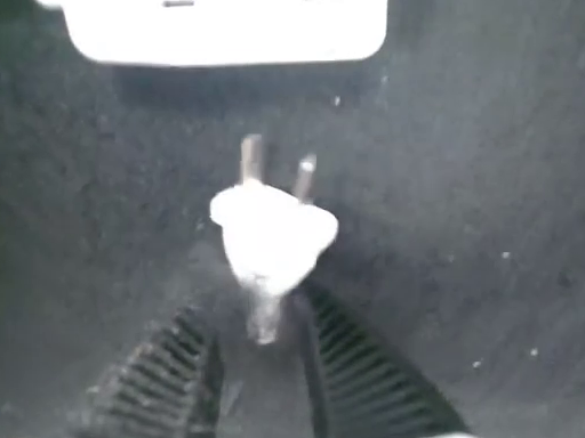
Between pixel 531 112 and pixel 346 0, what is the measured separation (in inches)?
1.87

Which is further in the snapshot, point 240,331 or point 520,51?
point 240,331

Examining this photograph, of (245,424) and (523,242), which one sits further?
(245,424)

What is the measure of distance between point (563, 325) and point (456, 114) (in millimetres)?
59

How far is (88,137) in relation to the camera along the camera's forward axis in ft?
0.35

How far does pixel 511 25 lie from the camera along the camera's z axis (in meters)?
0.09

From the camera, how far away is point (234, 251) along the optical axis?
4.41 inches

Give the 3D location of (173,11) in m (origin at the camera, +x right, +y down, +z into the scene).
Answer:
(-0.018, -0.031, 0.078)

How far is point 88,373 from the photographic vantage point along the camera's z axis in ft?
0.45

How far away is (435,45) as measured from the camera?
9.6 cm

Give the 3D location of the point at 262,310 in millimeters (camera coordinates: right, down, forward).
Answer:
(-7, 21, 120)

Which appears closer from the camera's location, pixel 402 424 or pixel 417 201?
pixel 402 424

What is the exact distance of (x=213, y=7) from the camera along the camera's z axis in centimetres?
7.7

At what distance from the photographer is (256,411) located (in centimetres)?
13.9

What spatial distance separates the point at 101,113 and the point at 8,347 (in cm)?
7.0

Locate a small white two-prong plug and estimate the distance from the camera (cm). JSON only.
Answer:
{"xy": [272, 235], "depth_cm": 11.0}

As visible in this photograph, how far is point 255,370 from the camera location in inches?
5.23

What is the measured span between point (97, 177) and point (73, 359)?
53 mm

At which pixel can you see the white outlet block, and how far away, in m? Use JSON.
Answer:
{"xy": [219, 7], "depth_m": 0.077}
